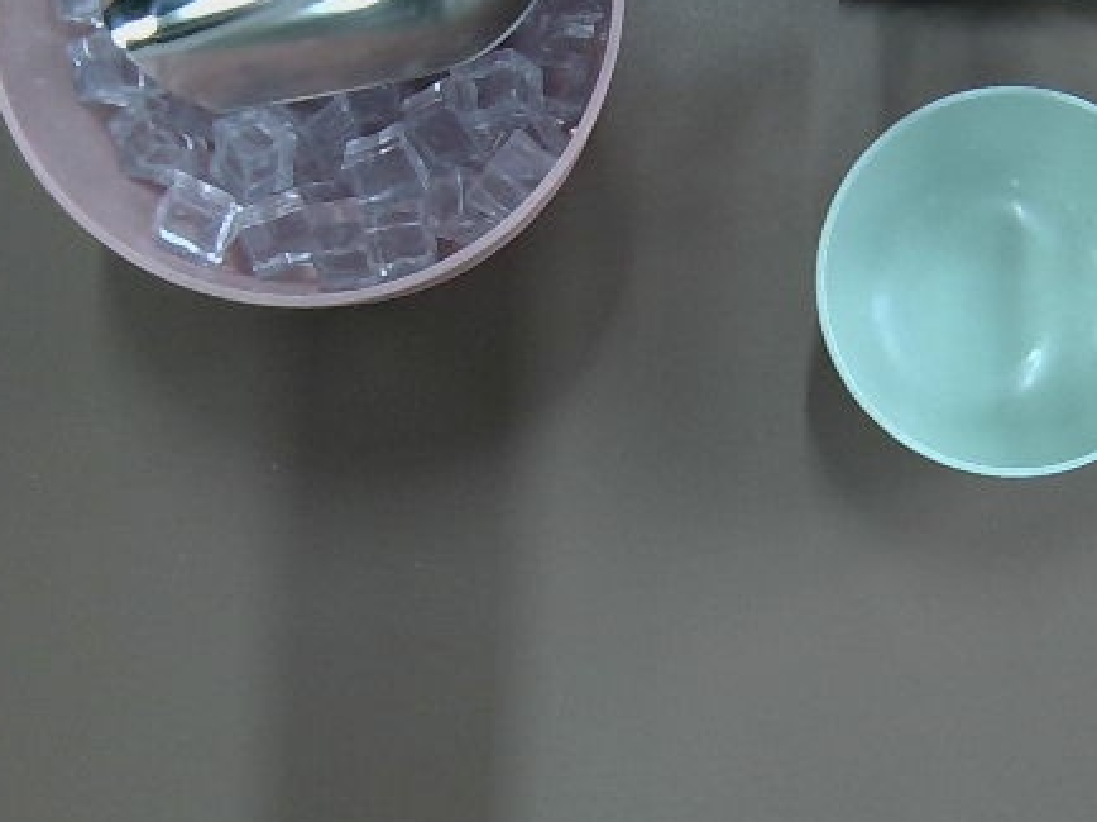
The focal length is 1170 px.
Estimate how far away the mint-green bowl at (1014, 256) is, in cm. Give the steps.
True size ~ 13.6 cm
Edges: (1013, 87), (1013, 476)
Size in the image = 476 - 87 = 389 px
Distance from the camera = focal length * true size / size in the image = 1170 * 13.6 / 389 = 40.9 cm
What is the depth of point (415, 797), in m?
0.45
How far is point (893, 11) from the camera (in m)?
0.46
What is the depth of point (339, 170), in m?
0.40
